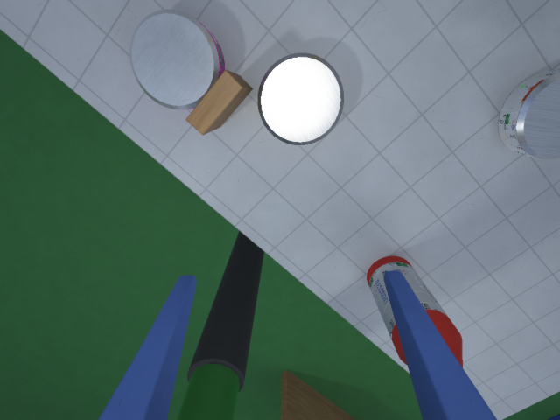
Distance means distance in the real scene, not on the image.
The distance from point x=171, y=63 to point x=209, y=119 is 7 centimetres.
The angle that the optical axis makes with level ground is 68°.
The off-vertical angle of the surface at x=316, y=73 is 90°.
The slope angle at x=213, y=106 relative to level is 0°.
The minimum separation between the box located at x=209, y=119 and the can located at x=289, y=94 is 1 centimetre.
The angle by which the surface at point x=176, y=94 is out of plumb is 90°.
